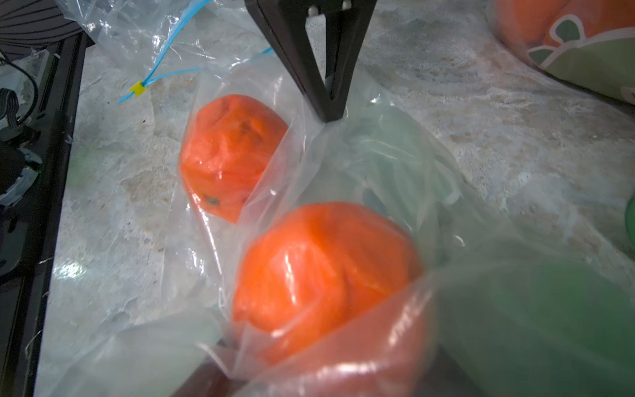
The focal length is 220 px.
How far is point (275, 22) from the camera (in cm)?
11.6
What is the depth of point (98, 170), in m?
0.218
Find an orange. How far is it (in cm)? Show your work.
Location: (236, 131)
Edges: (196, 205), (254, 98)
Size in the image = sqrt((254 - 196)**2 + (205 - 98)**2) = 122 px
Actual size ~ 8.2 cm
Depth = focal length * actual size / size in the image = 220 * 8.2 / 122 = 14.8 cm
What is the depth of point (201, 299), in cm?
15.2
